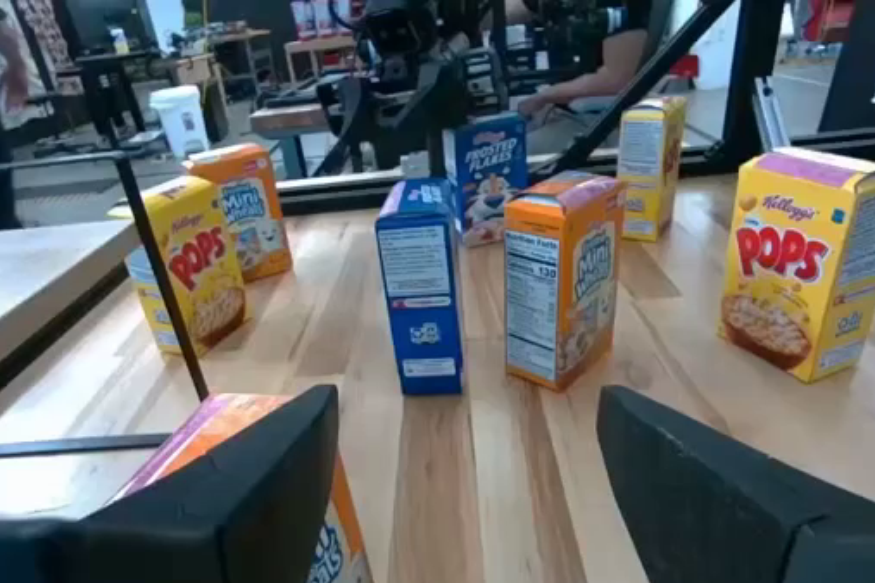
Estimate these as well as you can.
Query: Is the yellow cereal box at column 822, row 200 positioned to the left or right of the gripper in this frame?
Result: right
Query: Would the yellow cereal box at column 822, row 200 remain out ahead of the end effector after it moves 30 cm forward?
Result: no
